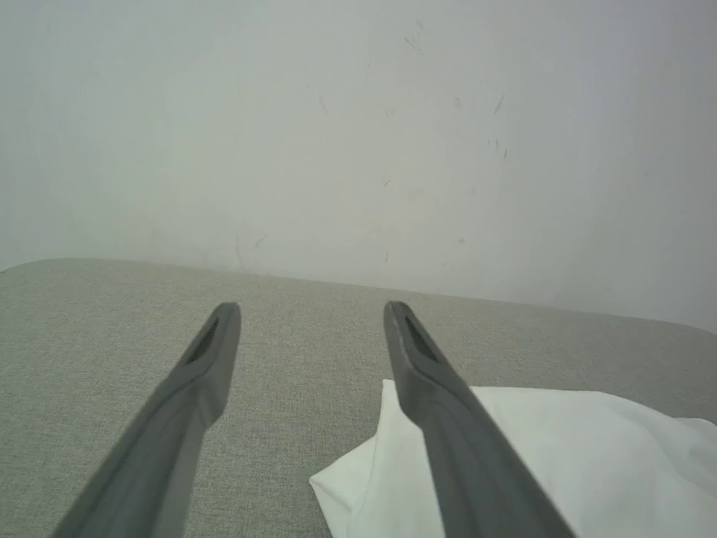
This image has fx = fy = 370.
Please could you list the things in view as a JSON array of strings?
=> ["gripper fingers", "white cloth", "grey fabric-like surface", "pale wall with scuff marks"]
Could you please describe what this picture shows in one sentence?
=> Two grey gripper fingers reach over a grey, fabric-like surface with a piece of white cloth lying on the right, in front of a pale, scuffed wall.
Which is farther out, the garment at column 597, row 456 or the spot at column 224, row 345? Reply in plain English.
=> Probably the garment at column 597, row 456.
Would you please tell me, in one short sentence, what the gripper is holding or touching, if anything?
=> The gripper's fingers are open with nothing held between them.
